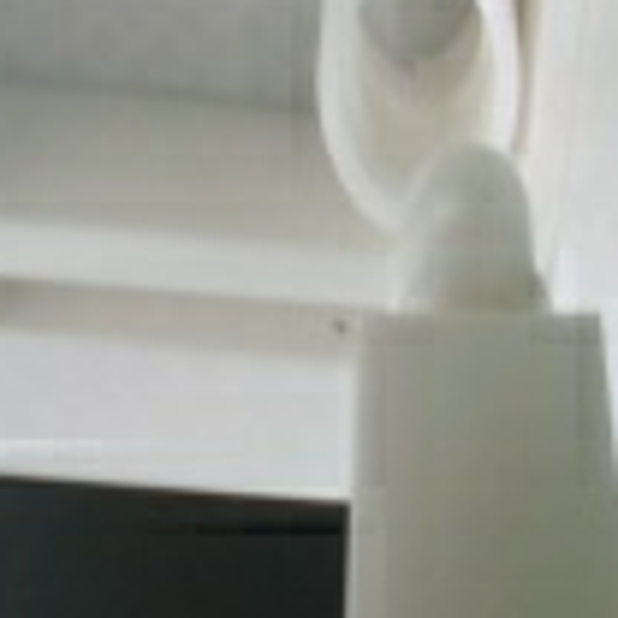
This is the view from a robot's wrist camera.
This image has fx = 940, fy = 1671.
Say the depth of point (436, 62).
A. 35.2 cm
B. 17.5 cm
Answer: B. 17.5 cm
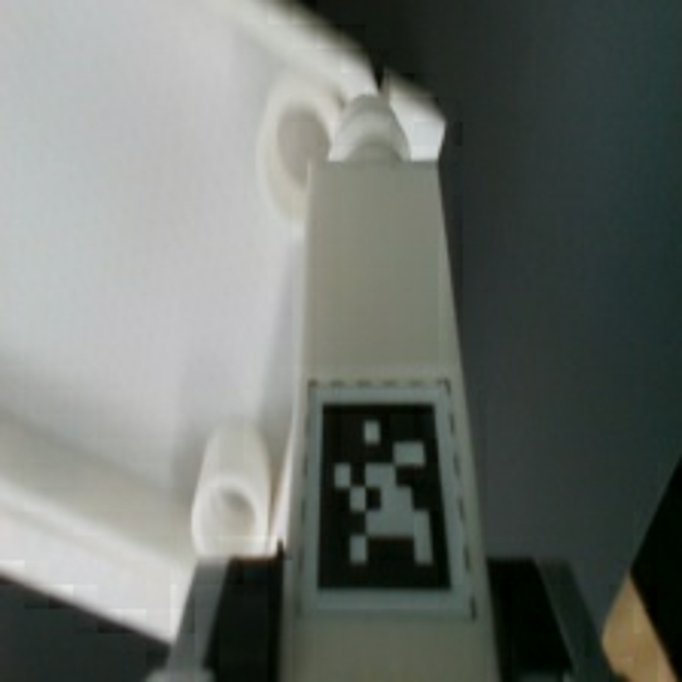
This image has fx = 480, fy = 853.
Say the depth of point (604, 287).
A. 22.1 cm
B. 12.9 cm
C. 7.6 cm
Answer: A. 22.1 cm
